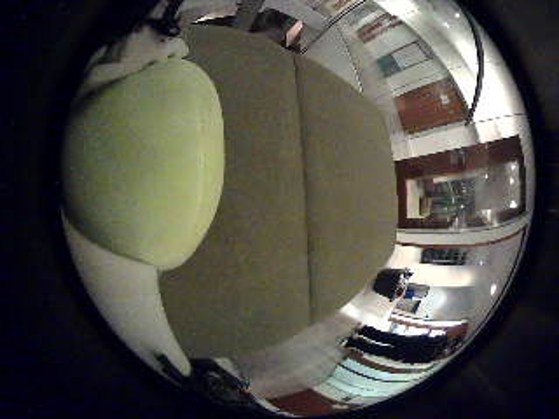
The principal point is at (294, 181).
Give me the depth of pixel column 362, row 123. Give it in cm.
39.4 cm
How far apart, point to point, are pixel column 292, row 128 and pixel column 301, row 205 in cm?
13.8 cm
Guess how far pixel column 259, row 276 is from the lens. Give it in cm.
16.5 cm
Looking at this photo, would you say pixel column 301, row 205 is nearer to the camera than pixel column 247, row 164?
no
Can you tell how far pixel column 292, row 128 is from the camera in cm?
22.9 cm
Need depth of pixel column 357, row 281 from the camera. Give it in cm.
30.5 cm
